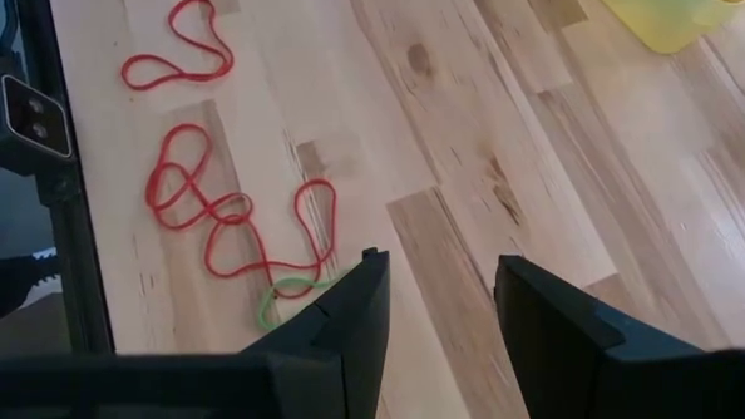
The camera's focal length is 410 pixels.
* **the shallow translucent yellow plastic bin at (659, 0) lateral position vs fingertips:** Right by 17.5 cm.
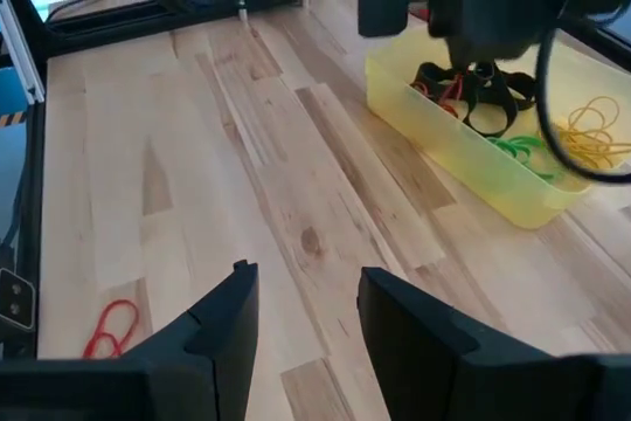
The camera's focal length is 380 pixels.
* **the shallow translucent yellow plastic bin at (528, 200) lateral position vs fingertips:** Right by 20.4 cm.
